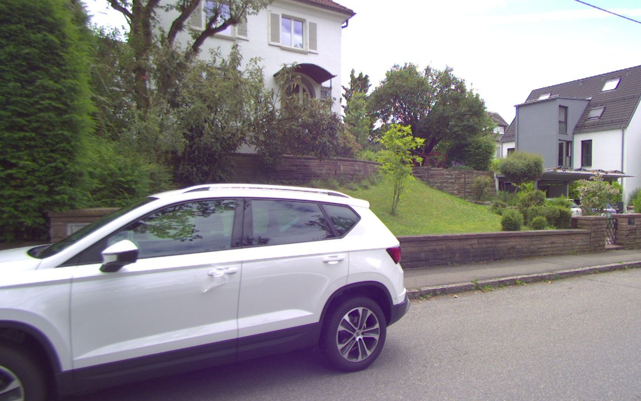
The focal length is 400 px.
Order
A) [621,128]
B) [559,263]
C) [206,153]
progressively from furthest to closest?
[621,128], [206,153], [559,263]

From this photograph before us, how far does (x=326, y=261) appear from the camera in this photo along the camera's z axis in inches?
135

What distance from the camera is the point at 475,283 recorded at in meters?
7.01

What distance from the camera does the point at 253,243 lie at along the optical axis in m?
3.22

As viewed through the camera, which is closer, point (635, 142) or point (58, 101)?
point (58, 101)

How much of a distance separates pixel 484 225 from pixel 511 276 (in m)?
3.53

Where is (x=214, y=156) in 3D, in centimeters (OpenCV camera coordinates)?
(-265, -105, 1023)

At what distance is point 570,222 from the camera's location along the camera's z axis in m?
11.9

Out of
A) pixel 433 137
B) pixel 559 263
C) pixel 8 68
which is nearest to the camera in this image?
pixel 8 68

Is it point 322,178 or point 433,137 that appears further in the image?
point 433,137

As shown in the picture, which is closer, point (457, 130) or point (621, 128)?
point (457, 130)

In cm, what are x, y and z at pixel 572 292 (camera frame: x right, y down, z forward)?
(431, 151, 658)

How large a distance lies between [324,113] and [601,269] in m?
7.50

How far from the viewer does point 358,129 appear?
1228 inches

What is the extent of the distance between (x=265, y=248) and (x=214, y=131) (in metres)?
7.98

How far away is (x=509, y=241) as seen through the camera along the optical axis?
9691 millimetres

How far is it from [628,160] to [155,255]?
40.1 metres

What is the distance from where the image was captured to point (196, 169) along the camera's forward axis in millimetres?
10267

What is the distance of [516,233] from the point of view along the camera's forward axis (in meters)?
9.86

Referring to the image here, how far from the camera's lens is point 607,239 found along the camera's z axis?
40.7ft

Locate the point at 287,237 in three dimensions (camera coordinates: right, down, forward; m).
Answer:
(-0.28, 0.30, 3.40)

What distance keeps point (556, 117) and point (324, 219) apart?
37.8 m

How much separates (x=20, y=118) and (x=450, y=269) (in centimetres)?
720
